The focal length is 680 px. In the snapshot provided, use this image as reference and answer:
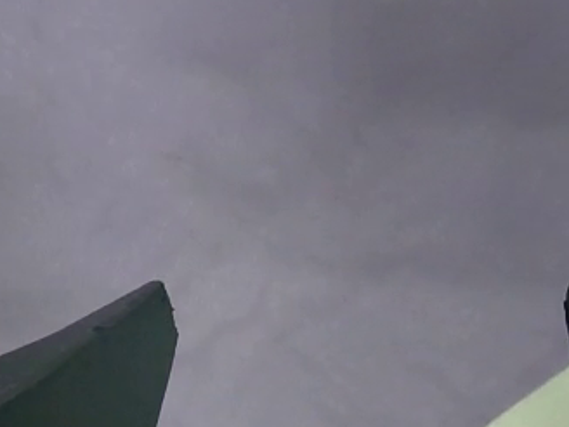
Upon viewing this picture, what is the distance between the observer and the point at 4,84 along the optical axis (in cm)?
28.1

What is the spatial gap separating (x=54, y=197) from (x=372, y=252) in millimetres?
134

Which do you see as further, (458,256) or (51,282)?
(51,282)

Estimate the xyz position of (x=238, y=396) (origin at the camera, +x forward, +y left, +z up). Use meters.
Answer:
(0.287, 0.018, -0.077)

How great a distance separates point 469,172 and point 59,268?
0.18 meters

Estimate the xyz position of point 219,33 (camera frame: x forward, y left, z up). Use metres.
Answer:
(0.244, 0.022, 0.064)

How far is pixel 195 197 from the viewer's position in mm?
266

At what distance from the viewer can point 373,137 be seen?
0.773 feet

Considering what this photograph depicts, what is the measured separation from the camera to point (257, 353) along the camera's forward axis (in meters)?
0.28

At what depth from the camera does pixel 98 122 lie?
0.27 m

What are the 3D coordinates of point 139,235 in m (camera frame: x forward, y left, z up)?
(0.280, 0.057, -0.009)

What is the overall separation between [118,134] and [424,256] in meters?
0.13

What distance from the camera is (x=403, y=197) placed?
9.37 inches

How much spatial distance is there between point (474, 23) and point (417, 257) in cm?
8.5

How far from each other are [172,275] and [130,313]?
6.05 inches

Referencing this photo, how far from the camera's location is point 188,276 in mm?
277

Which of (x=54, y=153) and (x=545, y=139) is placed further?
(x=54, y=153)

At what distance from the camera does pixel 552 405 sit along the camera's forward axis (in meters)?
0.26

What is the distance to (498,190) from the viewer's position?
226 mm

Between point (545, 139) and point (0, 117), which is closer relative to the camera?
point (545, 139)

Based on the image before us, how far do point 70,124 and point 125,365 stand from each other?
0.17 meters
